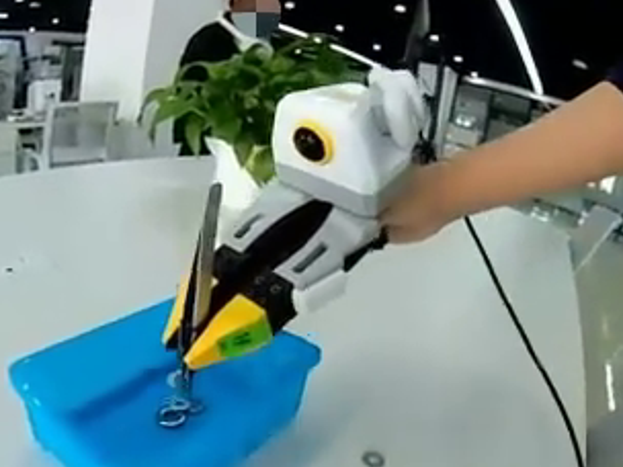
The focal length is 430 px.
Of pixel column 52, row 420 and pixel column 152, row 15, the shallower in depth is pixel column 52, row 420.
The Euclidean distance from pixel column 203, row 375 to pixel column 93, row 416 measures 9 cm.
Pixel column 316, row 205 is at a depth of 28 cm.
Judging by eye, pixel column 158, row 248 is 55 cm from the camera.
The distance from pixel column 152, row 15 to pixel column 52, row 420 is 327 cm.
The camera is separated from pixel column 70, row 156 by 231 cm.
The camera sees pixel column 93, row 416 at a depth of 24 cm.
distance from pixel column 158, row 248 to pixel column 316, row 205 is roughly 34 cm
